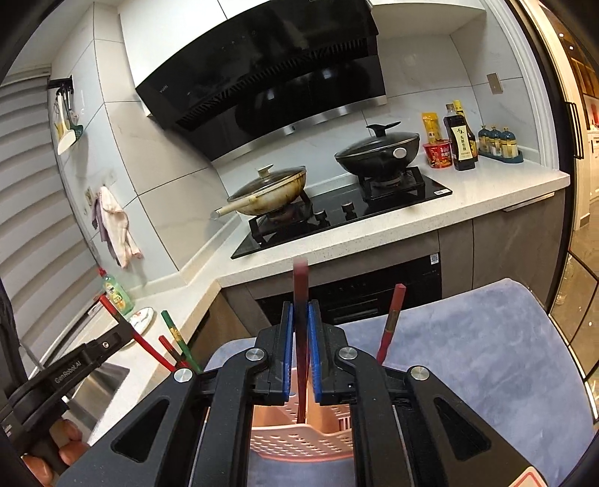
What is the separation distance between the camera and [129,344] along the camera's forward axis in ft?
1.694

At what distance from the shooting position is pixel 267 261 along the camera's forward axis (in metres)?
0.661

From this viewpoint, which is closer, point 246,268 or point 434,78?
point 246,268

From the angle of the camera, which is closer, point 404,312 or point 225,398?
point 225,398

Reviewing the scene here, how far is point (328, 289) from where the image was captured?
2.238ft

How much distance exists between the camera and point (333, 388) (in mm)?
64

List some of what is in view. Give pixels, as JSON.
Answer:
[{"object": "dark red chopstick", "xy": [300, 289]}]

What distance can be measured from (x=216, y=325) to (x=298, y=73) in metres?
0.957

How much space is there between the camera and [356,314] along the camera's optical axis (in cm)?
71.3

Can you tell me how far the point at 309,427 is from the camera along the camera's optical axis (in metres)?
0.149

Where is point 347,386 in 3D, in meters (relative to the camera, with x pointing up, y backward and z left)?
(-0.044, -0.066, -0.015)

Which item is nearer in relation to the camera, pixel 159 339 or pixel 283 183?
pixel 159 339

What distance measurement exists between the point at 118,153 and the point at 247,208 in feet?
1.687

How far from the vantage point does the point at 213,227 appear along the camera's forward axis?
99.9 cm

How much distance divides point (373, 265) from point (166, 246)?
668 millimetres

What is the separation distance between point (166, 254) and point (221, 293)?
0.774ft

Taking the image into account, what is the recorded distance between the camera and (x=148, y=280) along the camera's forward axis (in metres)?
0.781

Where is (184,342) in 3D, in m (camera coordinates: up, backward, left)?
(-0.105, -0.229, 0.135)
